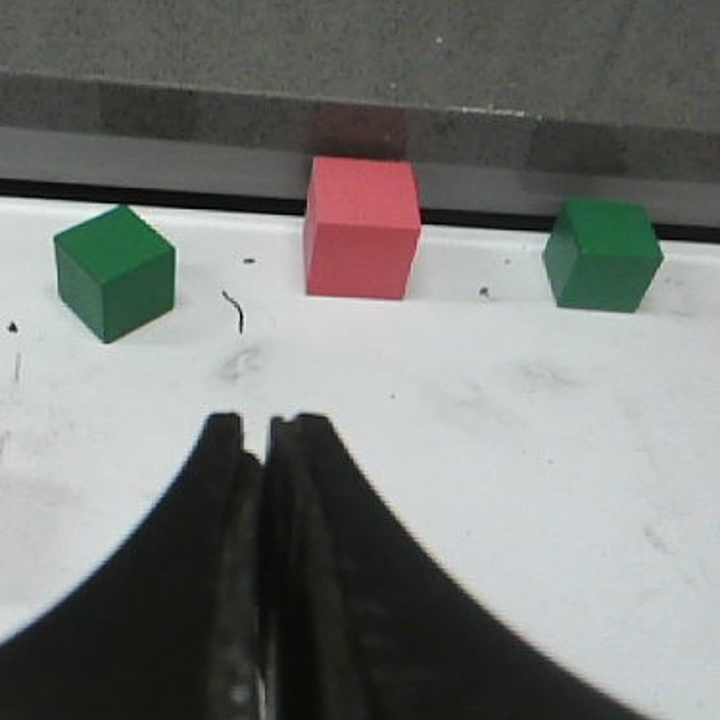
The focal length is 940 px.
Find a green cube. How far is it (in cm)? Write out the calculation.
Position in the image: (112, 262)
Edges: (91, 220), (142, 323)
Size in the image = sqrt((142 - 91)^2 + (323 - 220)^2) = 115 px
Real size ≈ 6.3 cm
Distance = focal length * real size / size in the image = 940 * 6.3 / 115 = 51.5 cm
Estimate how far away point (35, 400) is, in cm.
48.5
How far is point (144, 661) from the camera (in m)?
0.06
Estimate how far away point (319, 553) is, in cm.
8.6
